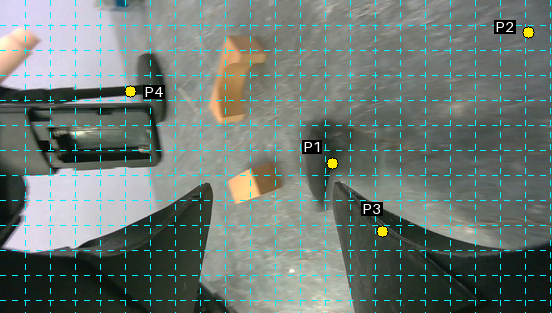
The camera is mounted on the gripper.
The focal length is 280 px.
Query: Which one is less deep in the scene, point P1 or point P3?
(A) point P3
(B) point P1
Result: A
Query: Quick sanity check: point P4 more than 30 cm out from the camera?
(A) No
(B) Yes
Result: B
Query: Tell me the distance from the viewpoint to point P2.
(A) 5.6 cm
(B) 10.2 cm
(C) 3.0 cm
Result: B
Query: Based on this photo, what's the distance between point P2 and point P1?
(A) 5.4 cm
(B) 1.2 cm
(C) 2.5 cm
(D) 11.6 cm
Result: D
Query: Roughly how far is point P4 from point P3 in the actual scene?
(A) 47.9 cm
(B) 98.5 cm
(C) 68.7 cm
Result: A
